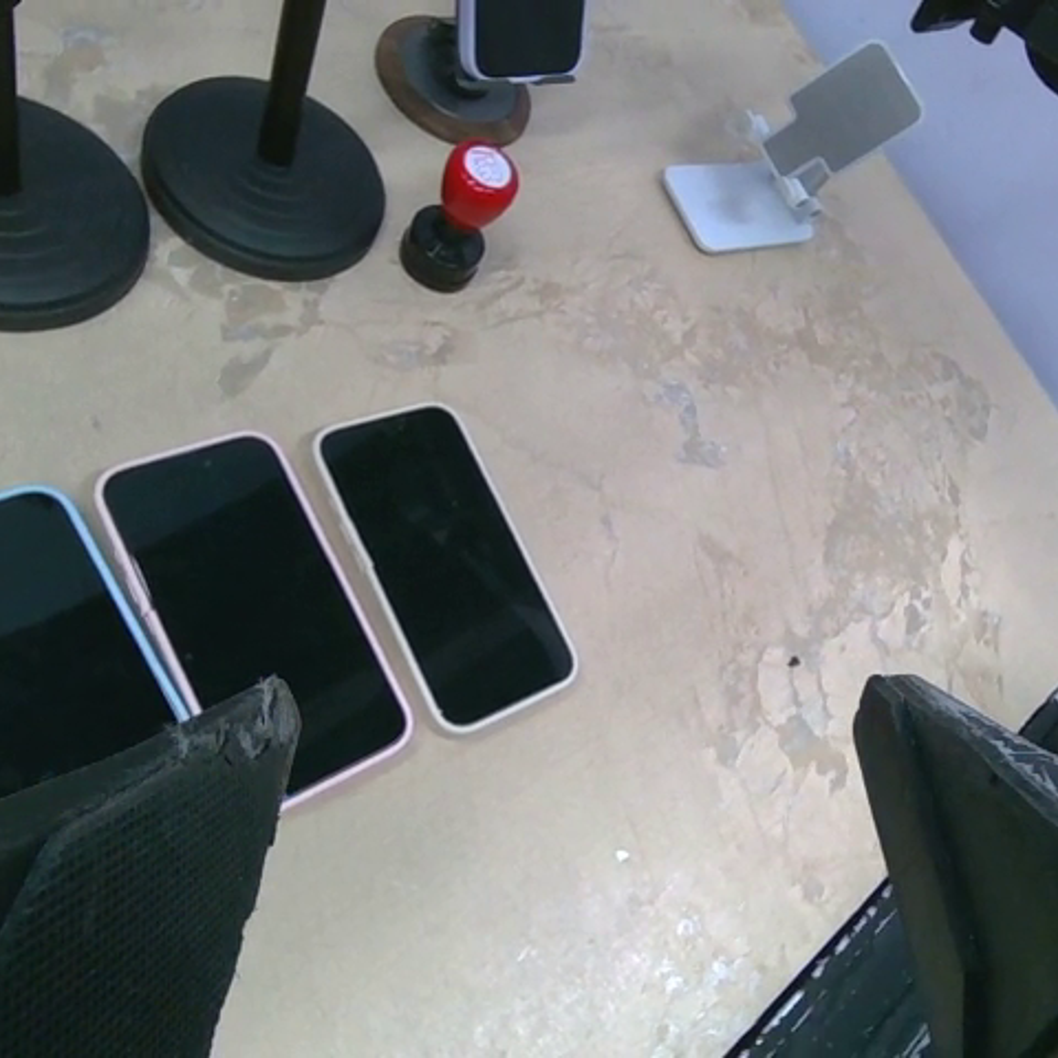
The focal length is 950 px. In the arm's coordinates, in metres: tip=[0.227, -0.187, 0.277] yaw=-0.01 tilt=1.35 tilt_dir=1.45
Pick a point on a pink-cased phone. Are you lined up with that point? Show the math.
Pink-cased phone: at (243, 435)
Where the gripper would land if lowered vertically: (290, 897)
Error right in the picture ~ -0.054 m
Error up in the picture ~ 0.178 m
Picture right, in the arm's axes = (cos(yaw), sin(yaw)) = (cos(-0.01), sin(-0.01)) = (1.000, -0.010)
Picture up, in the arm's axes = (-sin(yaw), cos(yaw)) = (0.010, 1.000)
Move = error right * picture right + error up * picture up = -0.054 * (1.000, -0.010) + 0.178 * (0.010, 1.000) = (-0.052, 0.179) m
Target = tip + move = (0.227, -0.187) + (-0.052, 0.179) = (0.175, -0.008) m
Distance to move = sqrt((-0.052)**2 + 0.179**2) = 0.186 m
Lined up (within 0.02 m)? 0.186 >= 0.02, so no
